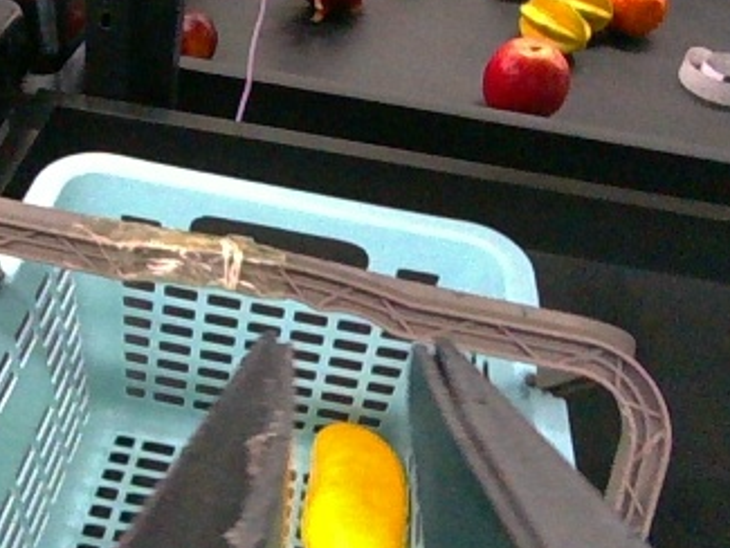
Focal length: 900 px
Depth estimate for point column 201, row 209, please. I'd say 52.9 cm.
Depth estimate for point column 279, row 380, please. I'd say 9.2 cm.
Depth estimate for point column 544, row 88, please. I'd say 102.7 cm.
